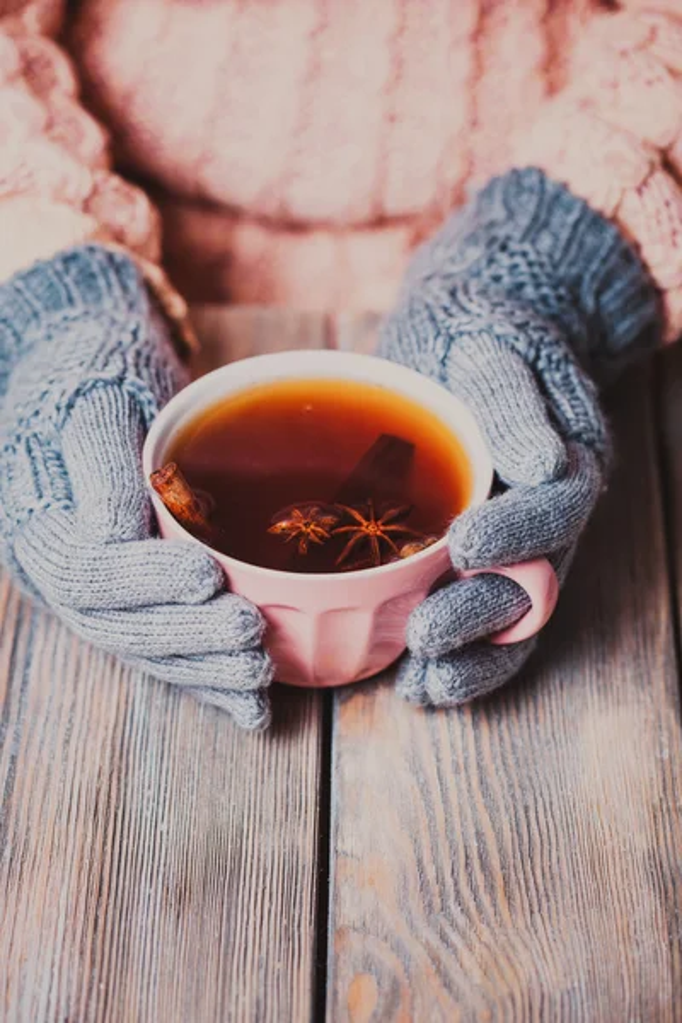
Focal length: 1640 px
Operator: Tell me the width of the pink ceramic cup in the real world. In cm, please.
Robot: about 10.2 centimetres
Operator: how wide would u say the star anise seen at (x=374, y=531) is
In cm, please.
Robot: about 2.7 centimetres
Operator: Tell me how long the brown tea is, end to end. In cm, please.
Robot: about 10.0 centimetres
